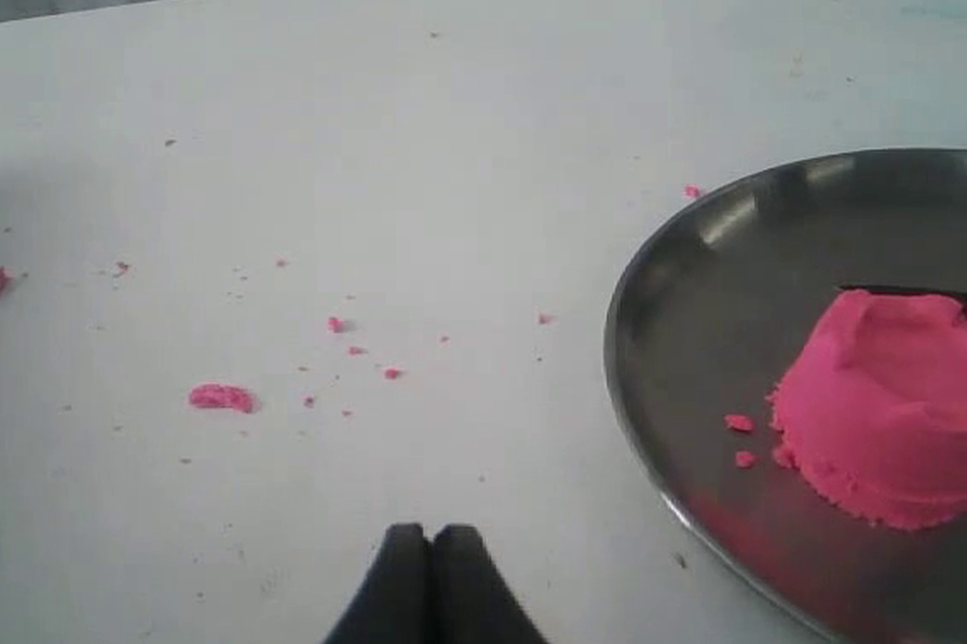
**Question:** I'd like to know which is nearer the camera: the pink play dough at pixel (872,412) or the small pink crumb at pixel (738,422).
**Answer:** pink play dough

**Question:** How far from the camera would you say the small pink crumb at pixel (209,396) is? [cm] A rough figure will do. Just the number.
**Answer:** 33

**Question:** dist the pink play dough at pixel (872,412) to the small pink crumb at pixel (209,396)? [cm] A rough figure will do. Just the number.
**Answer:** 23

